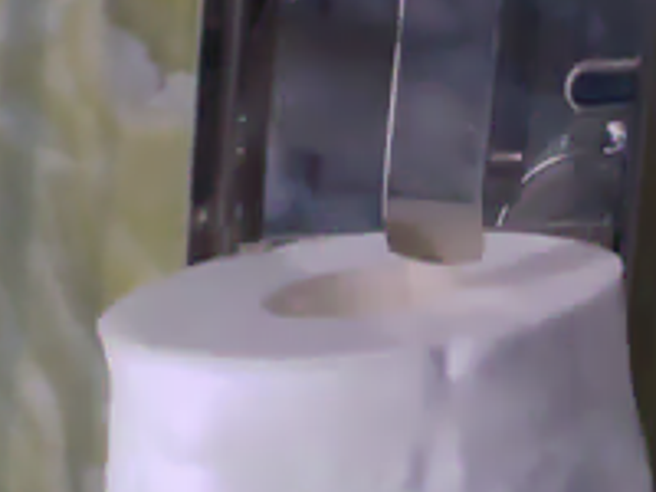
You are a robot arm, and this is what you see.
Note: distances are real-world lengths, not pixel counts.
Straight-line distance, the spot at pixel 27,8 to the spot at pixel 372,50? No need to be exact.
3 in
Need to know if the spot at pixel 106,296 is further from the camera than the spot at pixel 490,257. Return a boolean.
true
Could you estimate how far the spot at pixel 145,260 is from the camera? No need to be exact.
14 in
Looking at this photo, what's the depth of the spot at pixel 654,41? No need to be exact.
13 in
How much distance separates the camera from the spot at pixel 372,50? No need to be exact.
13 in
